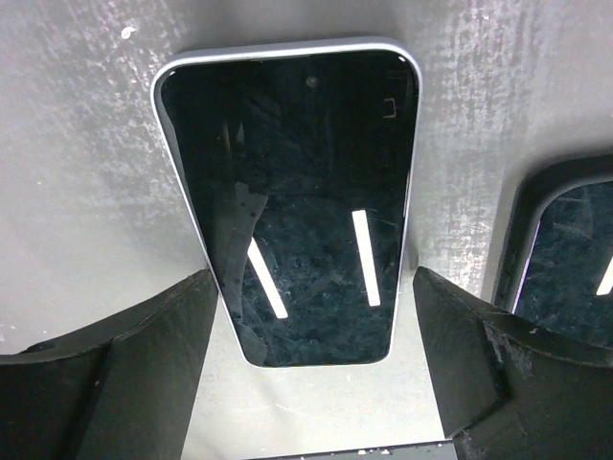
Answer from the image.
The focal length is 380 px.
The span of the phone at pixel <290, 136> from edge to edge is 7.0 cm.
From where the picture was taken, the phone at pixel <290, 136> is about 10.4 cm away.
